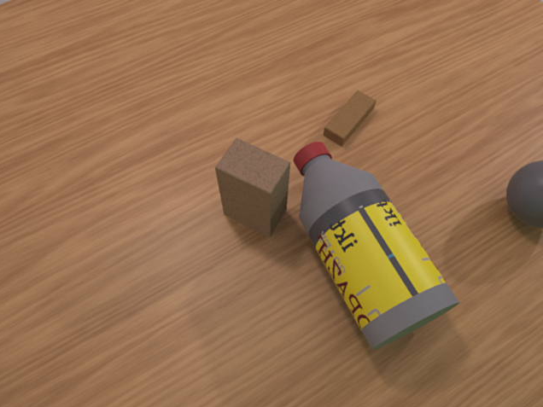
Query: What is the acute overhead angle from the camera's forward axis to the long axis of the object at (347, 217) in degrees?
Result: 26
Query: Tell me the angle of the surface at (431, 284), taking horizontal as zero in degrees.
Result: 22
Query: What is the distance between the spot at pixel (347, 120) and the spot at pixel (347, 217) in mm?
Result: 139
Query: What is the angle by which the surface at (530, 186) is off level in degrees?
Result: 51
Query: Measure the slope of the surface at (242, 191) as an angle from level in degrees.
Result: 90
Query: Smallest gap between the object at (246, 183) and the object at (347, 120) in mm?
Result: 86
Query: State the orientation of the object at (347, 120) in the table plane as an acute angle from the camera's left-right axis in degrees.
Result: 53
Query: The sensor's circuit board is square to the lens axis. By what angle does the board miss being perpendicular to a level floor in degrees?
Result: 62
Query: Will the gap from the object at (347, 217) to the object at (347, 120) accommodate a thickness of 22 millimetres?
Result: yes
